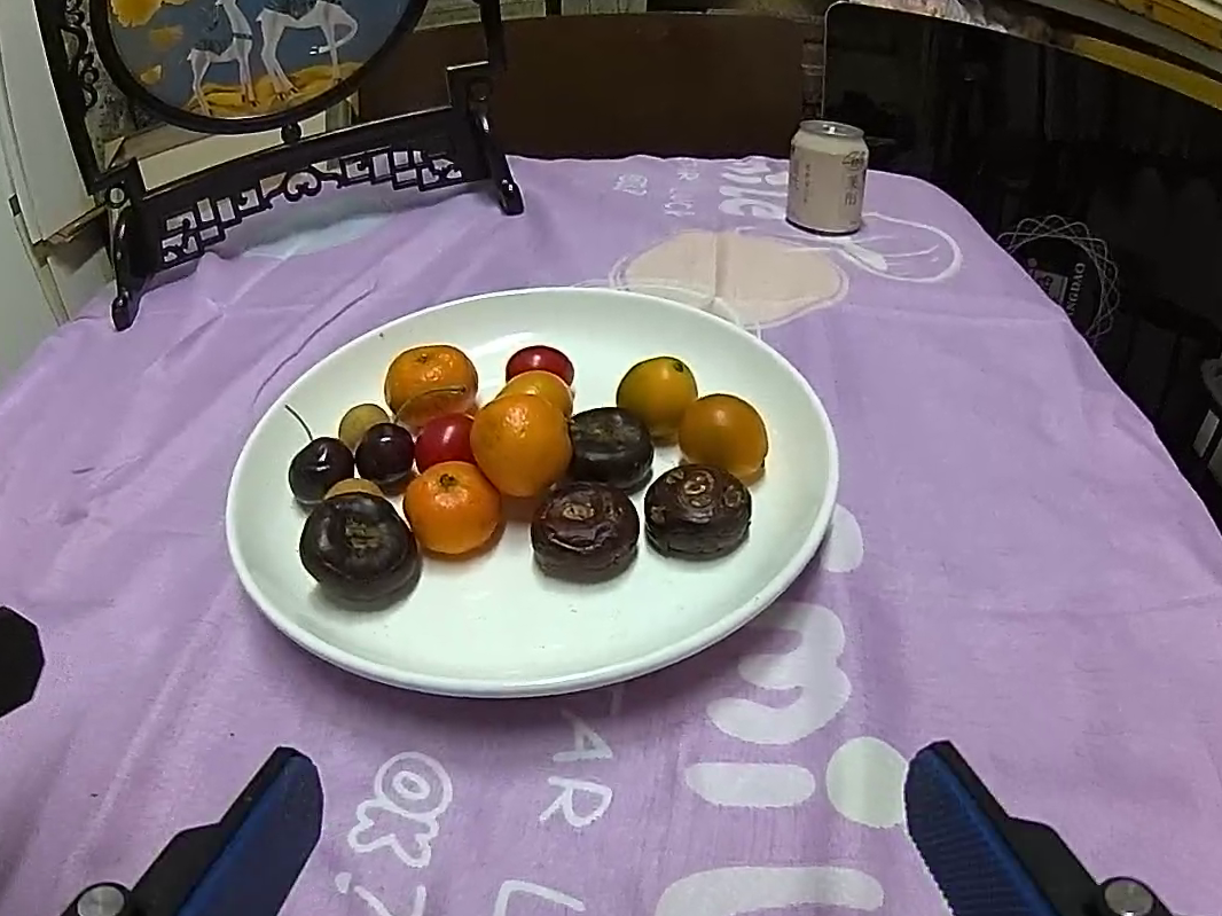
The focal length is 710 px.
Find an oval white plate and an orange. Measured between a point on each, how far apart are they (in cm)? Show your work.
Oval white plate: at (485, 627), depth ~ 25.0 cm
Orange: at (523, 441), depth ~ 26.7 cm
Difference across the image ~ 7.0 cm
Depth difference = 26.7 - 25.0 = 1.7 cm
Distance = sqrt(difference across the image**2 + depth difference**2) = sqrt(7.0**2 + 1.7**2) = 7.2 cm
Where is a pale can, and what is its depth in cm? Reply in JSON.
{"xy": [829, 157], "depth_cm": 47.6}
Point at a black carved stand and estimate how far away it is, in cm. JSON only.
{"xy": [159, 229], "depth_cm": 50.9}
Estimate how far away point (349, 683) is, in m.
0.24
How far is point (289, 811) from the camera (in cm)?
9.7
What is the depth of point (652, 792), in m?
0.21
